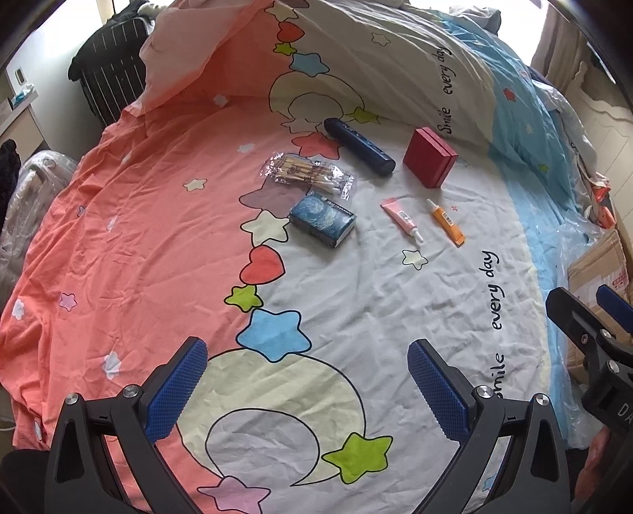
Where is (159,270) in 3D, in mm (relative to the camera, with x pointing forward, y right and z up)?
(249, -173, 0)

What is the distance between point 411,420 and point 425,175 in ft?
1.066

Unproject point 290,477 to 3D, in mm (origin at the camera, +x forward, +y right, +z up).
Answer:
(168, -16, -194)

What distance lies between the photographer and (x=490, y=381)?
20.7cm

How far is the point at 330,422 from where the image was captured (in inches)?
7.65

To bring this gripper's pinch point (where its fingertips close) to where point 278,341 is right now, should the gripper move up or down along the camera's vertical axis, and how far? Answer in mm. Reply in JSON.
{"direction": "down", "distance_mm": 32}

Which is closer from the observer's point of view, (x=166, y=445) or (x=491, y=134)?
(x=166, y=445)

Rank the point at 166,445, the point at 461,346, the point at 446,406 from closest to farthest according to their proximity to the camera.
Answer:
the point at 446,406
the point at 166,445
the point at 461,346

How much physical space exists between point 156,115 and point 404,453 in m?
0.663

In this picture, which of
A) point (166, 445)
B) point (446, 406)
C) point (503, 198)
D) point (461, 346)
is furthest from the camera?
point (503, 198)

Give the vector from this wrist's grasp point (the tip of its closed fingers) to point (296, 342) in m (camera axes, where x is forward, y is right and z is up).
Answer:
(0.094, -0.010, -0.033)

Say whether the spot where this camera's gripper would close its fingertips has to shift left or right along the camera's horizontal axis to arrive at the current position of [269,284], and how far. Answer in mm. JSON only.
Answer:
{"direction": "left", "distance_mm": 39}

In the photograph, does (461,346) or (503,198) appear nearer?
(461,346)

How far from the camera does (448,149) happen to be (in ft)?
0.893

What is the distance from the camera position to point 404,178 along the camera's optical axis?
32.9 centimetres

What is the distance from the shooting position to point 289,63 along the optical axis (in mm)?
317

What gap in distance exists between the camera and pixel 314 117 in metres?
0.393

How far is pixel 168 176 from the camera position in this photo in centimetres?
31.3

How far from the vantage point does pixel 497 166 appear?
0.385m

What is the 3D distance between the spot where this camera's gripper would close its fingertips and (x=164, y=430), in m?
0.088

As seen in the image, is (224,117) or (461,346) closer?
(461,346)

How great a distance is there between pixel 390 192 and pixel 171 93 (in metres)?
0.414

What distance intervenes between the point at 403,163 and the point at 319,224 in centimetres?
20.8

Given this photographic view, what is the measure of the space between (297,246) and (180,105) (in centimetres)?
39.5

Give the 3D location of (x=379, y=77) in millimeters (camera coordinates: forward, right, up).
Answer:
(316, 126, 341)

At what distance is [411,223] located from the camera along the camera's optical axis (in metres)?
0.277

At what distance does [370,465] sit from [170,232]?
1.131ft
